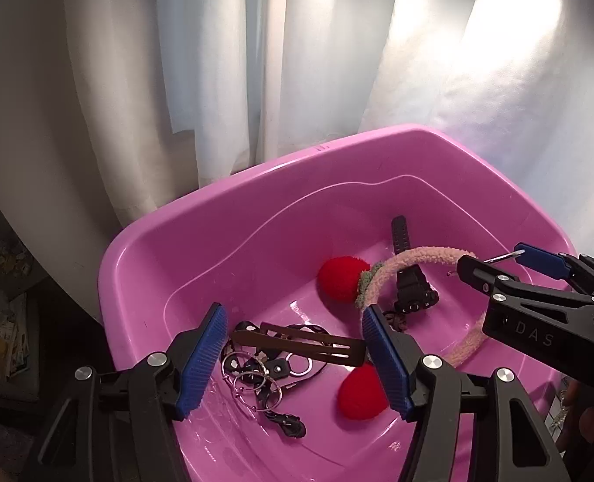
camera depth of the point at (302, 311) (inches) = 12
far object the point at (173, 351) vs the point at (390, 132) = point at (390, 132)
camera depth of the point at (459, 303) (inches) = 12
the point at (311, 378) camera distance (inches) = 10
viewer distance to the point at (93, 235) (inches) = 14
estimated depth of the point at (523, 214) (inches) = 8
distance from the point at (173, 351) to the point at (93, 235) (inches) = 16
